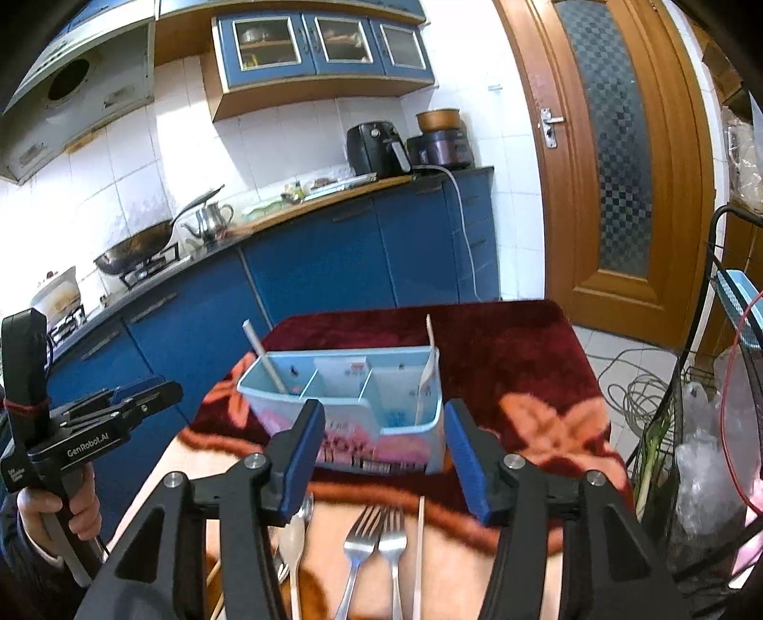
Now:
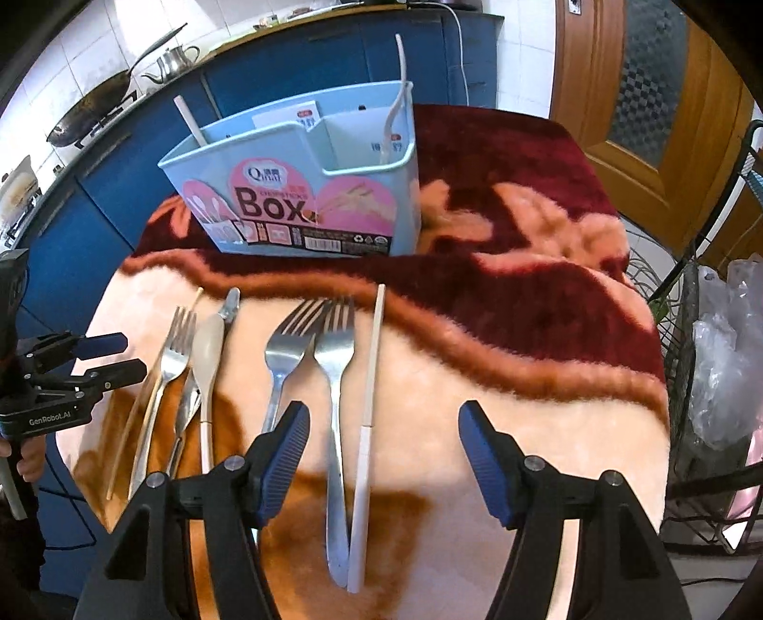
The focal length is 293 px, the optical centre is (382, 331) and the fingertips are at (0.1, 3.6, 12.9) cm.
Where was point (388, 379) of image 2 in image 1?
[430, 559]
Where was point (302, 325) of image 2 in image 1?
[369, 528]
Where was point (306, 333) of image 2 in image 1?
[373, 533]
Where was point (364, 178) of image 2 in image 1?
[409, 435]
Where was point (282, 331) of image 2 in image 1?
[355, 532]
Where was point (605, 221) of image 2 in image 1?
[588, 406]
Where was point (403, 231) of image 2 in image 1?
[435, 458]
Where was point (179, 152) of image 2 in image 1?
[258, 386]
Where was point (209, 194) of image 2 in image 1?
[285, 423]
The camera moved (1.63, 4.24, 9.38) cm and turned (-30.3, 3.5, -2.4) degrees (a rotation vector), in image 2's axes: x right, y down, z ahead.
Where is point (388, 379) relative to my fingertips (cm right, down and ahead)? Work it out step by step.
Same point in image 1: (430, 559)
Lens distortion: too large to triangulate
Depth by eye ≈ 15.5 cm
Right of the camera = (x - centre x) × depth / focal length = (388 - 382) × 15.5 / 293 = 0.3 cm
Down from the camera = (y - centre y) × depth / focal length = (379 - 331) × 15.5 / 293 = 2.5 cm
Offset = (right, down, depth) - fingertips = (0.3, 2.5, 15.5) - (0.1, 3.6, 12.9) = (0.2, -1.1, 2.6) cm
Between the fingers? no
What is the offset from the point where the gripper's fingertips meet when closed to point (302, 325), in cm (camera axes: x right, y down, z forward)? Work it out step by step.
Same point in image 1: (369, 528)
Lens distortion: large, but it mostly cancels out here
Corrected for the turn = (369, 528) rotated by (30.3, -3.5, 2.4) degrees = (350, 349)
Disparity in x = 350 - 302 = 48 px
Pixels from centre = 350 - 382 = -32 px
Depth = (focal length × move right - pixels from centre × move ahead) / disparity = (293 × 1.63 - (-32) × 9.38) / 48 = (477.59 - (-300.16)) / 48 = 777.75 / 48 = 16.2 cm
Right of the camera = (x - centre x) × depth / focal length = (302 - 382) × 16.2 / 293 = -4.4 cm
Down from the camera = (y - centre y) × depth / focal length = (325 - 331) × 16.2 / 293 = -0.3 cm
Offset = (right, down, depth) - fingertips = (-4.4, -0.3, 16.2) - (0.1, 3.6, 12.9) = (-4.5, -3.9, 3.3) cm
Between the fingers? no
